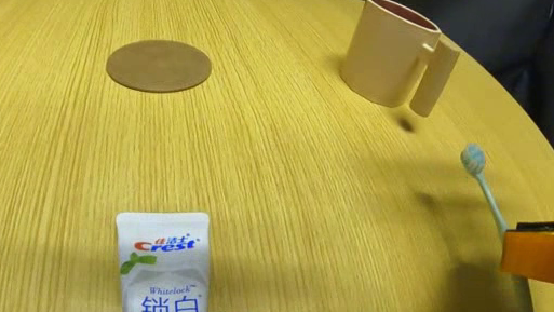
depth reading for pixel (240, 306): 0.151 m
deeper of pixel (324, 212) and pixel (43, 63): Pixel (43, 63)
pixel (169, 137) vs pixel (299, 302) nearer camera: Pixel (299, 302)
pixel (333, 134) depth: 0.272 m
